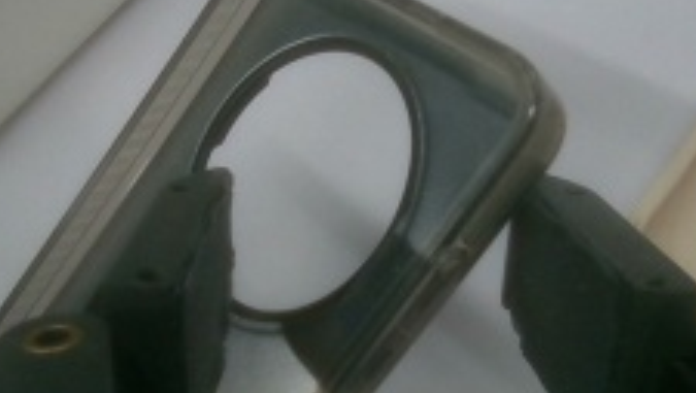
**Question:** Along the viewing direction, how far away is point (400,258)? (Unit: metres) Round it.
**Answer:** ~0.10 metres

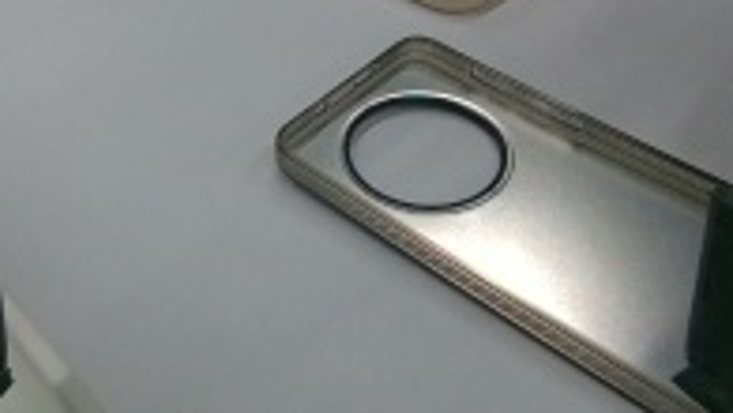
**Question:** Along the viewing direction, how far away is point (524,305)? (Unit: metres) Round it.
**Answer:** ~0.23 metres

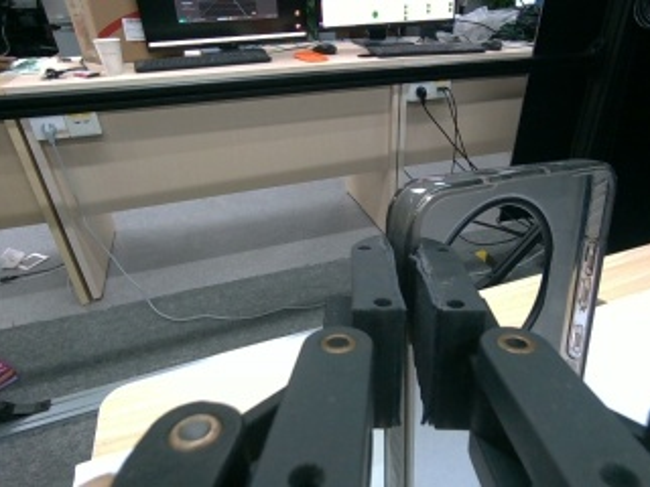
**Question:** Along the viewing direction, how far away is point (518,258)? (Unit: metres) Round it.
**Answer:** ~1.50 metres

